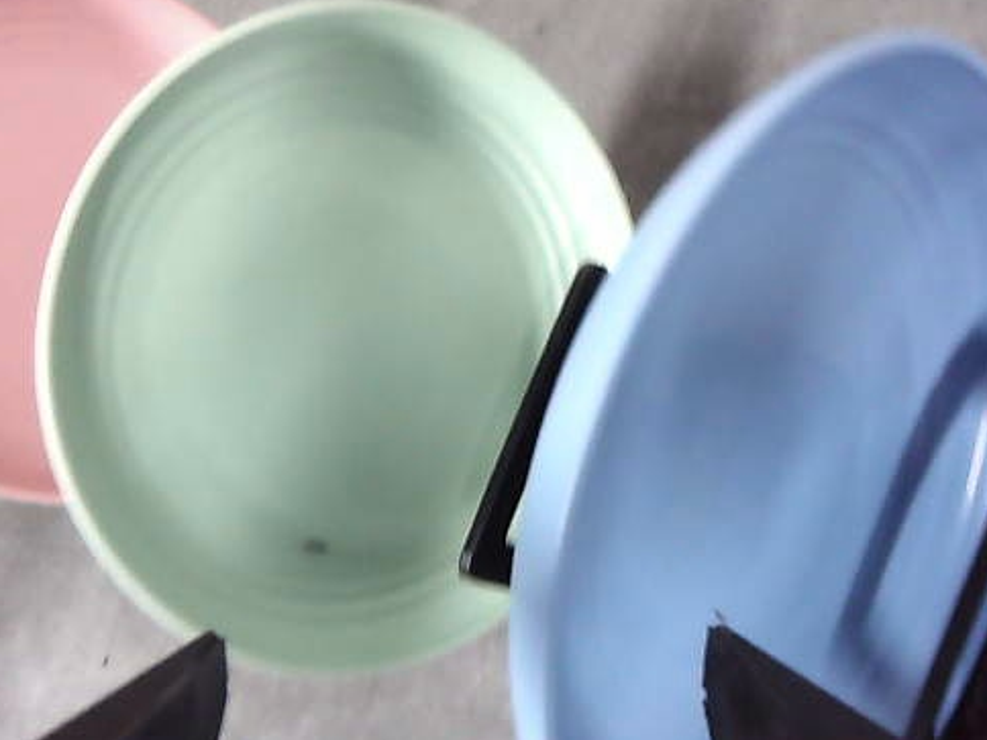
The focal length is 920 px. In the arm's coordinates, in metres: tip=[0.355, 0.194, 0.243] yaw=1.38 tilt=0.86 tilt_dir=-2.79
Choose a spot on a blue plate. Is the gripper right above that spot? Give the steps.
Blue plate: at (804, 376)
Where the gripper would land: (565, 678)
Gap right in the picture ≈ 0.032 m
Gap up in the picture ≈ 0.073 m
Picture right, in the arm's axes = (cos(yaw), sin(yaw)) = (cos(1.38), sin(1.38)) = (0.190, 0.982)
Picture up, in the arm's axes = (-sin(yaw), cos(yaw)) = (-0.982, 0.190)
Move = gap right × picture right + gap up × picture up = 0.032 × (0.190, 0.982) + 0.073 × (-0.982, 0.190) = (-0.066, 0.045) m
Target = tip + move = (0.355, 0.194) + (-0.066, 0.045) = (0.289, 0.239) m
Distance to move = √((-0.066)² + 0.045²) = 0.080 m
Lined up (within 0.02 m)? 0.080 ≥ 0.02, so no
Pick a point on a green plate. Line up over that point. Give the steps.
Green plate: at (325, 237)
Where the gripper would land: (565, 678)
Gap right in the picture ≈ -0.099 m
Gap up in the picture ≈ 0.140 m
Picture right, in the arm's axes = (cos(yaw), sin(yaw)) = (cos(1.38), sin(1.38)) = (0.190, 0.982)
Picture up, in the arm's axes = (-sin(yaw), cos(yaw)) = (-0.982, 0.190)
Move = gap right × picture right + gap up × picture up = -0.099 × (0.190, 0.982) + 0.140 × (-0.982, 0.190) = (-0.156, -0.071) m
Target = tip + move = (0.355, 0.194) + (-0.156, -0.071) = (0.199, 0.123) m
Distance to move = √((-0.156)² + (-0.071)²) = 0.171 m
Already lined up (within 0.02 m)? 0.171 ≥ 0.02, so no
